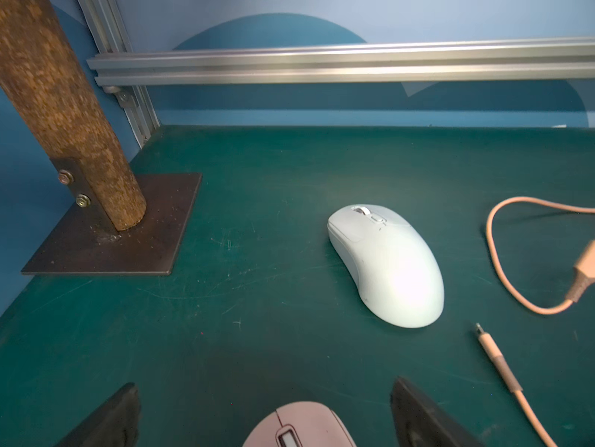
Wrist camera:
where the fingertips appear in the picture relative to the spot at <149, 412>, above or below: Above.
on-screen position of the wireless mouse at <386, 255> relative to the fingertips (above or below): Above.
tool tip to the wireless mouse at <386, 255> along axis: 101 mm.
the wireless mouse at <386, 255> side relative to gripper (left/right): Right.
